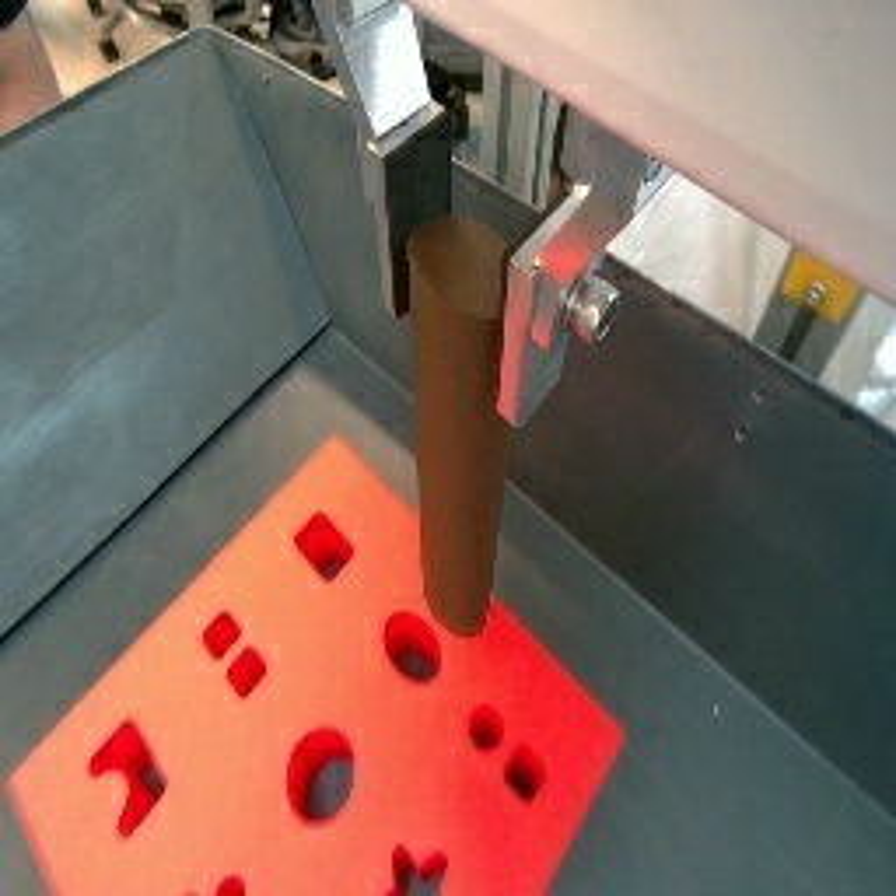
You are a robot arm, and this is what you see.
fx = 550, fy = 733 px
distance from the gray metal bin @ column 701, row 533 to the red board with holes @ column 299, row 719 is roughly 25 centimetres
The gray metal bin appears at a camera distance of 33 centimetres.
